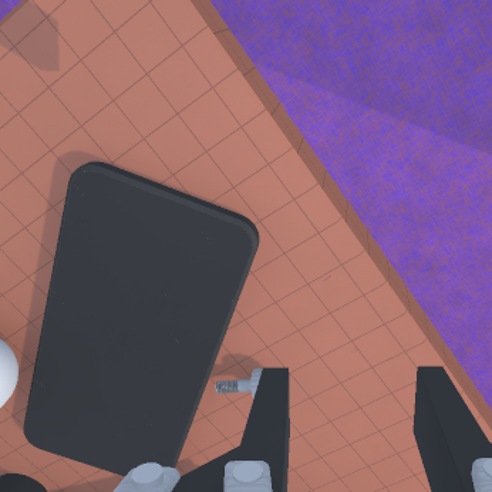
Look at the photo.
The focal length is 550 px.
If I want the fingers aimed exactly at the spot at pixel x=104, y=199, how do I shift them without going forward? No need to be exact.
=> Left by 9 cm and up by 2 cm
Please check if the fingers are aligned to the phone at pixel x=132, y=319 within 5 cm. Yes or no?
=> No
Approach-axis distance from fingertips to the bolt at pixel x=241, y=384, please. No need to be exact.
=> Approximately 11 cm
How far does the hand need to go straight ahead to be even with the phone at pixel x=132, y=319? No need to be exact.
=> Approximately 11 cm
how much further does the gripper need to advance to be level with the spot at pixel x=13, y=225
No need to be exact.
=> Approximately 12 cm
What's the sideways correction so the jaws line up with the bolt at pixel x=241, y=384? No need to be exact.
=> Left by 4 cm
